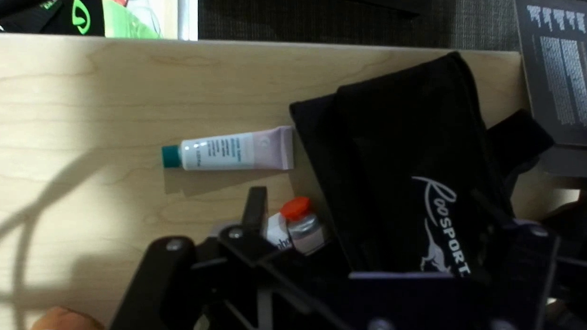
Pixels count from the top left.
Give me the range from the camera to the surface at (140,295).
Answer: Estimated at 9 cm.
What's the distance from my viewpoint to the surface at (446,9)?
Answer: About 103 cm from the camera.
Which of these is closer to the viewer: the surface at (140,106) or the surface at (582,231)?
Answer: Going with the surface at (140,106).
Next, the distance between the surface at (495,93) and the surface at (446,9).
Answer: Looks like 96 cm.
The surface at (572,11) from the surface at (582,231), distance?
Answer: 15 cm or so.
Distance of the surface at (495,93) from the lens?
Answer: Looks like 22 cm.
Pick the farther one: the surface at (572,11) or the surface at (518,111).
Answer: It would be the surface at (572,11).
How much is the distance from the surface at (140,106) to the surface at (518,111)?
Answer: Roughly 20 cm in a straight line.
